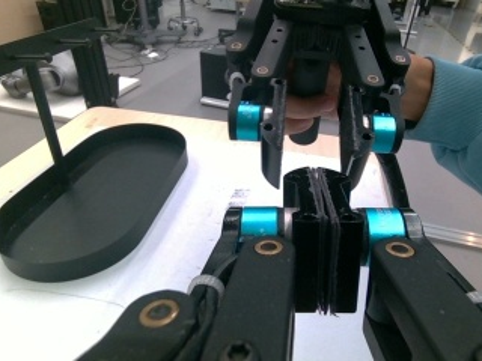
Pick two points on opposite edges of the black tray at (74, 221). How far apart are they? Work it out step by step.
Actual size: about 28.2 cm
Opposite edges: (12, 271), (182, 137)
Size in the image = sqrt((182 - 12)^2 + (271 - 137)^2) = 216 px
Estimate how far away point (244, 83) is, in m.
0.156
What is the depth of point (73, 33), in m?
0.382
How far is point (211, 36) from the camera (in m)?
3.786
